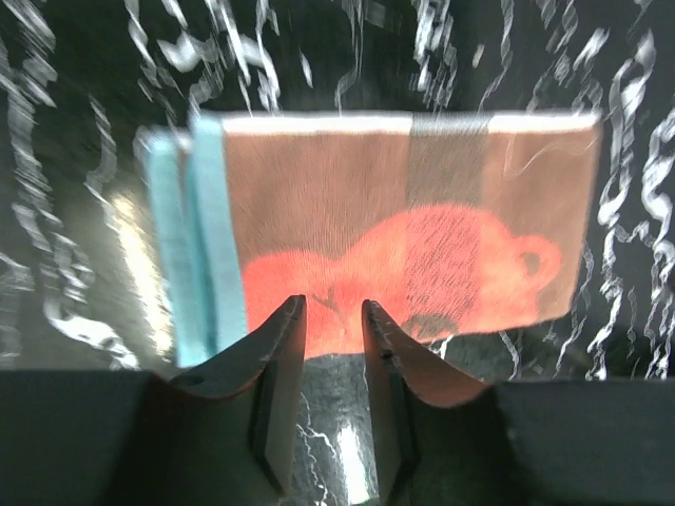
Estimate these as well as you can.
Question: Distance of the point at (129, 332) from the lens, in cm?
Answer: Looks like 22.4 cm.

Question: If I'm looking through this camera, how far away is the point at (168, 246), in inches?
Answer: 7.8 in.

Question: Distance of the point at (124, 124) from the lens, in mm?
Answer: It's 199 mm away.

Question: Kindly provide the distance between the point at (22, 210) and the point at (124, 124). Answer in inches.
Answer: Somewhere around 2.5 in.

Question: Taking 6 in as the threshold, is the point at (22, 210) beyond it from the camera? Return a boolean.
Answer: true

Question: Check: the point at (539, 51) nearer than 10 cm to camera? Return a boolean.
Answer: false

